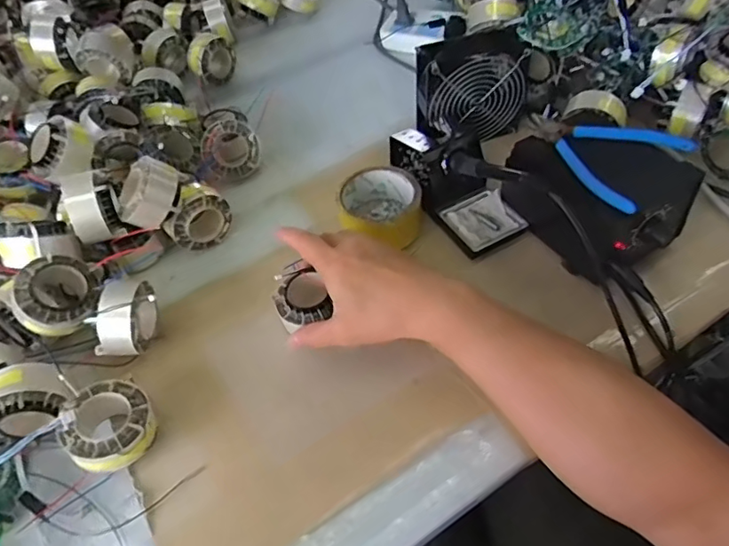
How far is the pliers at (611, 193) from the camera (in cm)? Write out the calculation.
Edges: (555, 150), (698, 150)
True size across the view ~ 13.4 cm
Size in the image = 698 - 555 = 143 px
Focal length ~ 540 px
Depth = focal length * true size / size in the image = 540 * 13.4 / 143 = 50.6 cm
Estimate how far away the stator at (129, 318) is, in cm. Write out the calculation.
Edges: (126, 279), (126, 357)
True size across the view ~ 7.1 cm
Size in the image = 357 - 279 = 78 px
Depth = focal length * true size / size in the image = 540 * 7.1 / 78 = 49.2 cm
